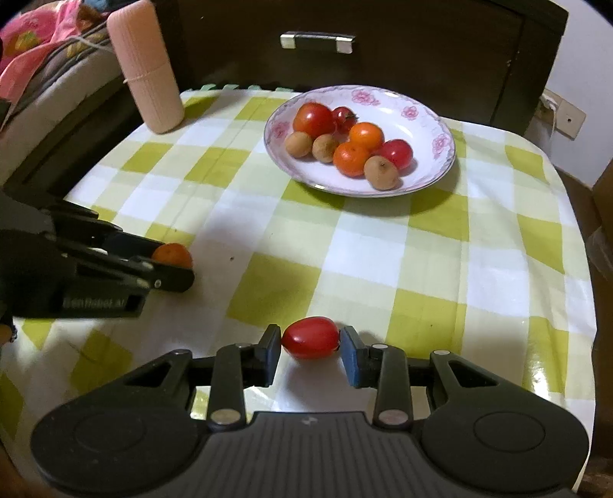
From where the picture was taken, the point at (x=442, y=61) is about 0.237 m away.
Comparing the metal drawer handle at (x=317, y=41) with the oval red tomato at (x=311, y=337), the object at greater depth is the metal drawer handle.
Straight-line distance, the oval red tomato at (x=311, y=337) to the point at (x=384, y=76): 0.321 m.
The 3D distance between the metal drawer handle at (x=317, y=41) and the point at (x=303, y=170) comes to 0.180 m.
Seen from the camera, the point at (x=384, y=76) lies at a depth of 0.286 m.
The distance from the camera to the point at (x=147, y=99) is 0.266 m.
